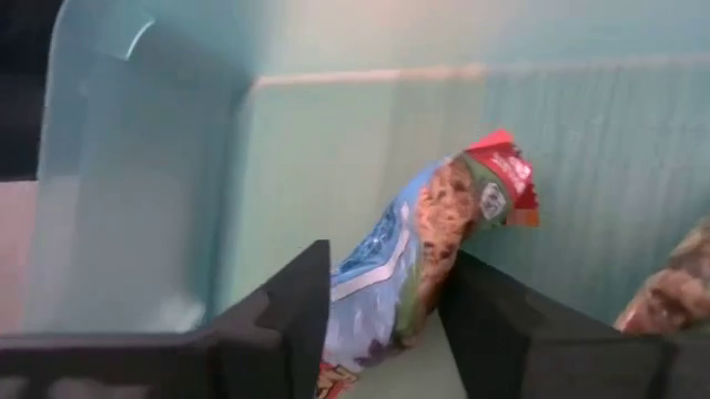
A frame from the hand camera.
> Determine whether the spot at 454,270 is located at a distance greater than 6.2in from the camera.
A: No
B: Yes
A
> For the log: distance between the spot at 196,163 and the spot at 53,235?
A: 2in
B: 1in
A
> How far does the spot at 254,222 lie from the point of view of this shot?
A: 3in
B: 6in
B
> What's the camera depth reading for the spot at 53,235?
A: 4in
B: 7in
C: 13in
A
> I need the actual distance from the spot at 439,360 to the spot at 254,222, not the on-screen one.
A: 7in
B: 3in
B
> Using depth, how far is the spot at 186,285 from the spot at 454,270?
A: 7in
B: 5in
B
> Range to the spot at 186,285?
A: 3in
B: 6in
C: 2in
B
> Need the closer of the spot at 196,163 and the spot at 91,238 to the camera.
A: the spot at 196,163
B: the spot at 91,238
B
